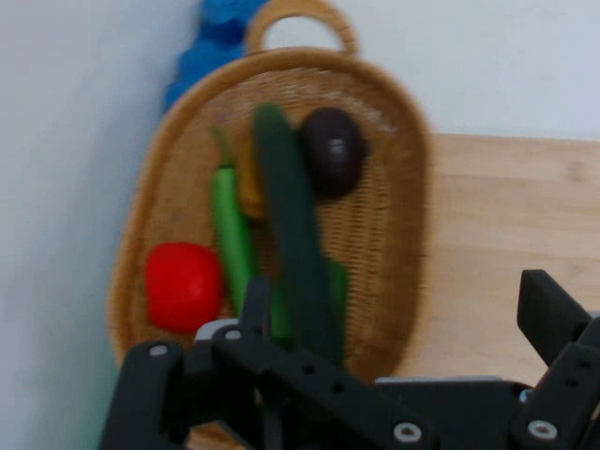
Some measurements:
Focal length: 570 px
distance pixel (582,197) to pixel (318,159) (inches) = 9.5
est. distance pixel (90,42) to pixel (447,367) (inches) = 19.4
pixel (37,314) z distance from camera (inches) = 22.1
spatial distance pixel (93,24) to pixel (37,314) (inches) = 12.3
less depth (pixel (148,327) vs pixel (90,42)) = pixel (148,327)
